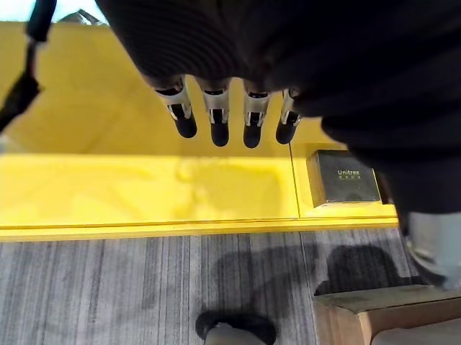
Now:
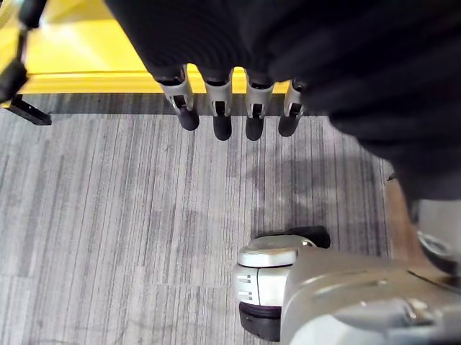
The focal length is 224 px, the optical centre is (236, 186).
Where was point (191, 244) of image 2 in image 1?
out of view
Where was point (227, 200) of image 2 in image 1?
[147, 329]
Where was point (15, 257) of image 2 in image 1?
out of view
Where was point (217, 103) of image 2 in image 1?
on the gripper
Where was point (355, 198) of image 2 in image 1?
[285, 309]
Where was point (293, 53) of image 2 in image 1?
on the gripper
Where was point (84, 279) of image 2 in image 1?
out of view
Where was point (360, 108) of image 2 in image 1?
on the gripper
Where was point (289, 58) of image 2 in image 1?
on the gripper
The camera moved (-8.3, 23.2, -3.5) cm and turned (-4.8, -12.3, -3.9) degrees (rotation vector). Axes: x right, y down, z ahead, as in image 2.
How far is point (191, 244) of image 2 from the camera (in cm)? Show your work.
Match in image 1: out of view, so can't triangulate
Estimated depth ≈ 60.5 cm
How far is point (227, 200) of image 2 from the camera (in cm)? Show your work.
Match in image 1: (147, 329)
Lens distortion: small
Corrected for the turn = (147, 329) rotated by (4.8, 12.3, 3.9) degrees = (194, 292)
Shift in y = 292 - 200 = 92 px
Pixels from centre = 292 - 186 = 106 px
Depth = (focal length * move down - pixels from centre * move ahead) / shift = (224 * 23.2 - 106 * (-3.5)) / 92 = (5196.8 - (-371)) / 92 = 5567.8 / 92 = 60.5 cm
